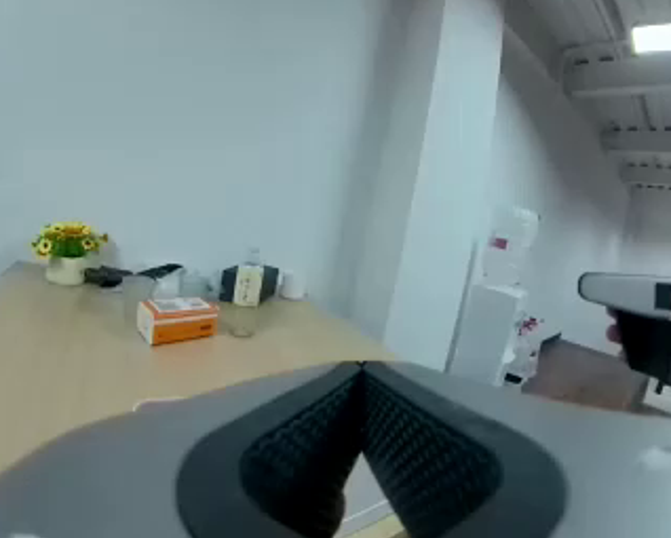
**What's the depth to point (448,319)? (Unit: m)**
1.62

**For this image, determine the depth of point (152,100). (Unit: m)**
0.88

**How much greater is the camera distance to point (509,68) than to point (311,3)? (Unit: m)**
1.07

